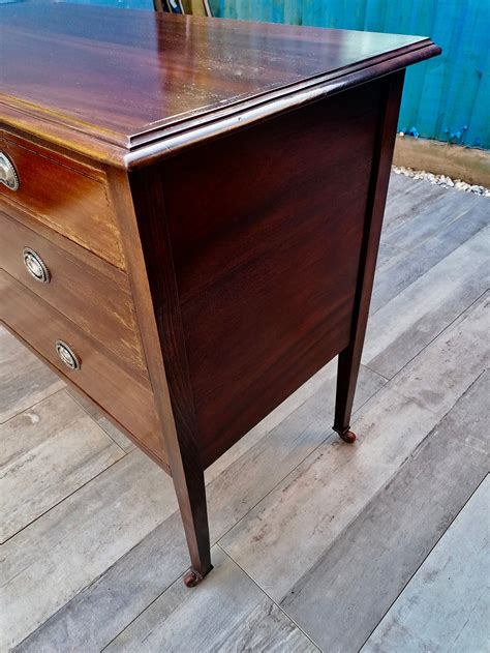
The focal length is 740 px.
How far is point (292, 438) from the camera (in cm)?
163.6
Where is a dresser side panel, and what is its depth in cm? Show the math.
Pixel: (267, 256)
Edge pixels: (208, 464), (313, 104)
Size in the image = sqrt((313 - 208)^2 + (464 - 104)^2) = 375 px
Actual size ≈ 56.1 cm
Depth = focal length * actual size / size in the image = 740 * 56.1 / 375 = 110.7 cm
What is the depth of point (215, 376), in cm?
112.3
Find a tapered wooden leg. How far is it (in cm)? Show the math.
Pixel: (367, 254)
Edge pixels: (342, 437), (395, 73)
Size in the image = sqrt((395 - 342)^2 + (437 - 73)^2) = 368 px
Actual size ≈ 64.5 cm
Depth = focal length * actual size / size in the image = 740 * 64.5 / 368 = 129.7 cm
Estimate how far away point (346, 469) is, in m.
1.560
